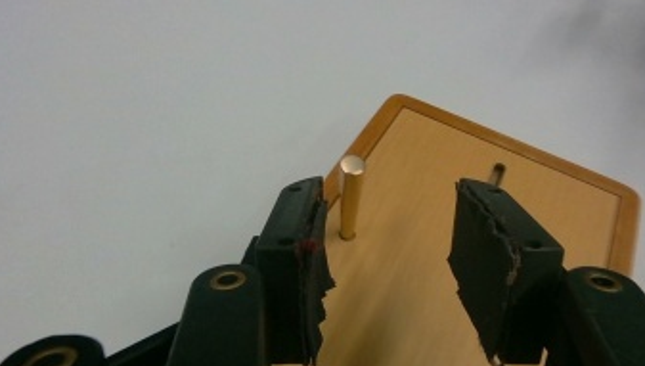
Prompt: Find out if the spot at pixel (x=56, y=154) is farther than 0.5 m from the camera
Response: no

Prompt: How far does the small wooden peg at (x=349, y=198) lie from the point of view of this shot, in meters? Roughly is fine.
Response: approx. 0.14 m

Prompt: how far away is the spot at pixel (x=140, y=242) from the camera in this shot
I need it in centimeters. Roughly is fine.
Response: approx. 18 cm

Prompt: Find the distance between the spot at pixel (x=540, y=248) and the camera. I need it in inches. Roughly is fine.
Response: approx. 3 in

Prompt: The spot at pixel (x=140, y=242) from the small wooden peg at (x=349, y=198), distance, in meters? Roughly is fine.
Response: approx. 0.10 m

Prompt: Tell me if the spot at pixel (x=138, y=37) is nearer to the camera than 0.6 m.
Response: yes

